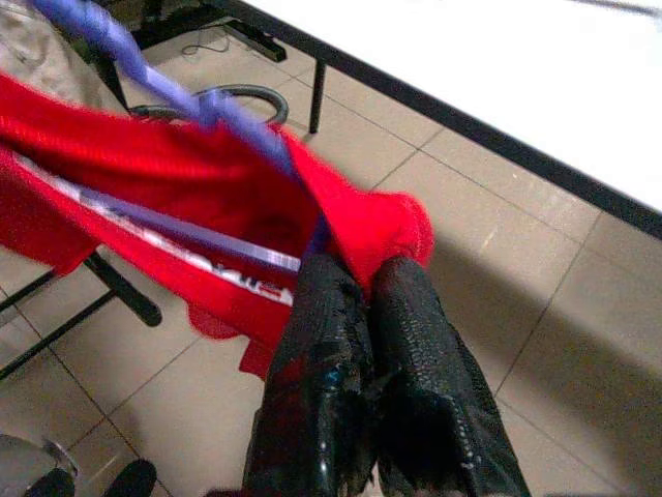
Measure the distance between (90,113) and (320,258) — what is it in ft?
0.369

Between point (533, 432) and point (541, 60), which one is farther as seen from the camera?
point (533, 432)

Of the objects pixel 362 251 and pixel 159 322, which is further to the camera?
pixel 159 322

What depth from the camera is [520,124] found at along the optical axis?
25.8 centimetres

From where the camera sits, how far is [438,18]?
337mm

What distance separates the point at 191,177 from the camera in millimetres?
147

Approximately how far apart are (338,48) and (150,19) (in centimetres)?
60.0

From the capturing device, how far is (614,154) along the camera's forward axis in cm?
25.0

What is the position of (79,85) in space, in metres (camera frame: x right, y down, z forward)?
(-0.343, -0.218, 0.568)

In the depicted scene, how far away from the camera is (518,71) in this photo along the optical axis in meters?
0.299

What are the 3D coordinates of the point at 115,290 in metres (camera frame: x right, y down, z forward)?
(-0.475, 0.103, 0.921)

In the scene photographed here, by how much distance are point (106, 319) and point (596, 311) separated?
1.186 metres

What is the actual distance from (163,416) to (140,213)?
80.7 cm

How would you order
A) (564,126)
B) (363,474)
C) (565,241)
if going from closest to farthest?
(363,474)
(564,126)
(565,241)

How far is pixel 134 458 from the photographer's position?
2.532 ft

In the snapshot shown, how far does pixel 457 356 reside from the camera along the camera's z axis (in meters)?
0.062

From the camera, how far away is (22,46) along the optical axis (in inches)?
20.06
